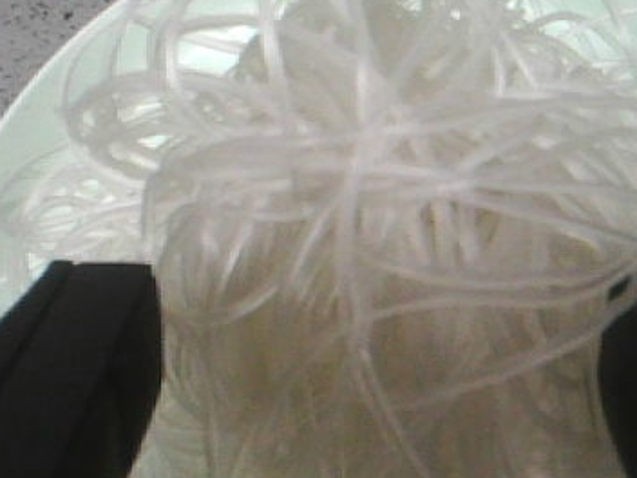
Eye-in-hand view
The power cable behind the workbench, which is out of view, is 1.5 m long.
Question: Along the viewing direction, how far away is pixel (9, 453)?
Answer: 81mm.

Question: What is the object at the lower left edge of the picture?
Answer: It is a black gripper finger.

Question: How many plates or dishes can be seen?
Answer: There is one plate or dish in view.

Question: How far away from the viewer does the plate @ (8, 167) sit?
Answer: 193mm.

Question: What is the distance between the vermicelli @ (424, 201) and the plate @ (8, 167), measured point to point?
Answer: 109mm.

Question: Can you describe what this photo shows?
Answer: A large tangle of pale, translucent strands that look like dry noodles sits on a light greenish-white plate or dish. Dark gripper fingers reach in at the left and right edges, and a speckled grey surface shows in the top left corner.

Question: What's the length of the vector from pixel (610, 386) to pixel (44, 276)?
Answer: 69mm.

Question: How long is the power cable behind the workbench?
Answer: The power cable is 1.5 m long.

